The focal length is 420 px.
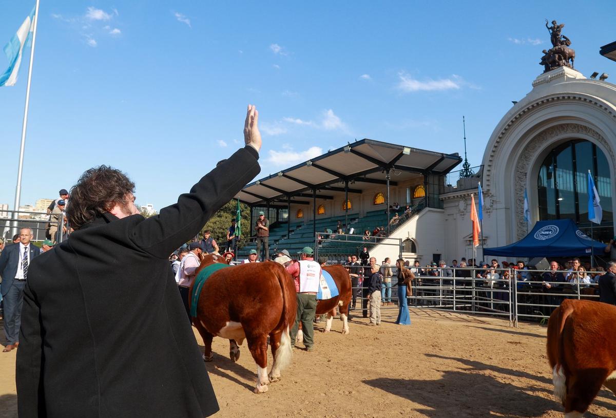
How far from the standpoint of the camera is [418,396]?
575 centimetres

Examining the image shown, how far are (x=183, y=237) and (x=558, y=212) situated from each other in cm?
2353

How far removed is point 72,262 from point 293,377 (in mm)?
5687

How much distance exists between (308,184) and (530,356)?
872 inches

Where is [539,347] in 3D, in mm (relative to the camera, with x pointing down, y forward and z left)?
(2978, 9094, -4978)

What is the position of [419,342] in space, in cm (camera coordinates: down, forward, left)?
(303, 959, -253)

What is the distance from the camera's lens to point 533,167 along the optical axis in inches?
835

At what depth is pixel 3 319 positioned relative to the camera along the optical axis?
806 centimetres

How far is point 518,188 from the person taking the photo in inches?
845

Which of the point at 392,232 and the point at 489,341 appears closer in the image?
the point at 489,341

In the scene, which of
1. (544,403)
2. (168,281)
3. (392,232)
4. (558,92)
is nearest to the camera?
(168,281)

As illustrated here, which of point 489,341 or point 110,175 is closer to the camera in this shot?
point 110,175

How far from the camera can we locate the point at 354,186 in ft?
99.7

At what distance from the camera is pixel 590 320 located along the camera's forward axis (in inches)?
176

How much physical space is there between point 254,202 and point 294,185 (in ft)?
26.4

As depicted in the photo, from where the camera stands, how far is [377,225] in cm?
2653

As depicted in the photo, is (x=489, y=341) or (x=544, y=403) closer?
(x=544, y=403)

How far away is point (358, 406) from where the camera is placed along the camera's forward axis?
5293 millimetres

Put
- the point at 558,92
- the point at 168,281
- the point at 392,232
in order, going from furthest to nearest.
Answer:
the point at 392,232 → the point at 558,92 → the point at 168,281

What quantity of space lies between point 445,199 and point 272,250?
12.6m

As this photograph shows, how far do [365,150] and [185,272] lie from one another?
624 inches

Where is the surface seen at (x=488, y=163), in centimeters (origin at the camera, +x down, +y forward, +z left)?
(-235, 2188, -937)

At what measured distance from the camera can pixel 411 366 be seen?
24.1 feet
